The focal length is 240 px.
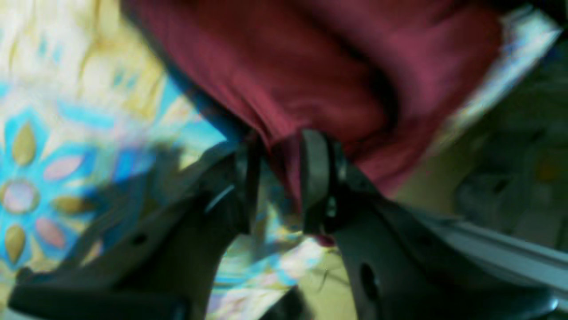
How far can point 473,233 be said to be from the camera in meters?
0.260

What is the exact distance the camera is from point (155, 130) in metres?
0.124

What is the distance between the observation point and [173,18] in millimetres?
110

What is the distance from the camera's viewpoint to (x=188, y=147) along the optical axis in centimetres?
13.3

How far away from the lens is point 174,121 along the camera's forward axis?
12.7cm

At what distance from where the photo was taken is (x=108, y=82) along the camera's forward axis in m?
0.110

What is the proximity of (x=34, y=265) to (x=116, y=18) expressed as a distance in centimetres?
11.9

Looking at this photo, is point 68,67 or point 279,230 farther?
point 279,230

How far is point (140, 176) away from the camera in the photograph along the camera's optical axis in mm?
124

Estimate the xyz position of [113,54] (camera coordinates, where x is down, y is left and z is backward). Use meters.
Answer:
(-0.049, 0.080, -0.109)

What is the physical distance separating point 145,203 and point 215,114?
60mm

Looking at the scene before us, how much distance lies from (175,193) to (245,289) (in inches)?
3.34

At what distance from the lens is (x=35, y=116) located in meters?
0.100

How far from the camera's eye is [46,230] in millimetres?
109

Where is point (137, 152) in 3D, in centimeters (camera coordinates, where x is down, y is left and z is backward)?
(-0.5, 7.6, -12.2)

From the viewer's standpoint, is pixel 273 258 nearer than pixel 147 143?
No

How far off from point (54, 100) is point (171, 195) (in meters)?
0.065

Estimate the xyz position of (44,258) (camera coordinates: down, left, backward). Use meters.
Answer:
(0.045, 0.114, -0.110)

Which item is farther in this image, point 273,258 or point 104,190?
point 273,258

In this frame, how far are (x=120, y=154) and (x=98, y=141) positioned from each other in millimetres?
11

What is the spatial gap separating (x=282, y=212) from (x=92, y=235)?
105 mm
